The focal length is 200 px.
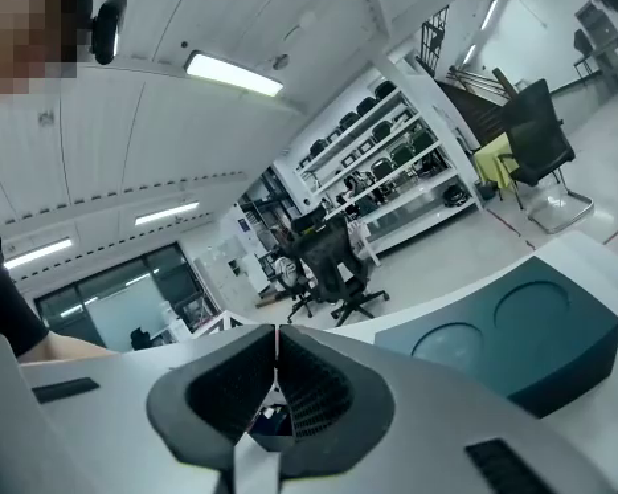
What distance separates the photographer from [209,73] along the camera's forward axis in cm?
116.7

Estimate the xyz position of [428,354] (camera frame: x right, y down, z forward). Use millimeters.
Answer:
(138, 122, 205)

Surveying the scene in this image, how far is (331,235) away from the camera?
1708 mm

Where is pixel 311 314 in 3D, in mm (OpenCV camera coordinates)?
(48, 910, 2663)

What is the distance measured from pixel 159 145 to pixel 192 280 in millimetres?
3243

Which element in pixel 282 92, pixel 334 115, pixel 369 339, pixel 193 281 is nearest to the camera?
pixel 369 339

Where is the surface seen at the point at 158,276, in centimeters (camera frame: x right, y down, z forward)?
(-333.8, 72.5, 370.9)

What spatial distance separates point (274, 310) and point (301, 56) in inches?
166.26

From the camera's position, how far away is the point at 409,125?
7.541 feet

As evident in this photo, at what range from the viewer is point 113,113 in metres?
1.08

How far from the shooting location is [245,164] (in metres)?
4.02

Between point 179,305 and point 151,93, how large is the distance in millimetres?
4077

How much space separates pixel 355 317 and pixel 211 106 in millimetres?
2970

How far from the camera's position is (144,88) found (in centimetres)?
111.9

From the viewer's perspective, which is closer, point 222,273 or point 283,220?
point 222,273

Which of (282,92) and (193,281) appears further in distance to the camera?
(193,281)

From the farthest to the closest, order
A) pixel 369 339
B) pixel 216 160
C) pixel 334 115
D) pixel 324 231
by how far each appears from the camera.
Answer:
pixel 334 115 > pixel 216 160 > pixel 324 231 > pixel 369 339

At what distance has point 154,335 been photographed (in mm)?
3306

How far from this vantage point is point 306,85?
2638mm

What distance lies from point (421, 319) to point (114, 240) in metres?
4.84

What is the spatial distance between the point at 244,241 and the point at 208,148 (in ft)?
8.43

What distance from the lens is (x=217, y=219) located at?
15.406 ft

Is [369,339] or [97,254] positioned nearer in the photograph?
[369,339]
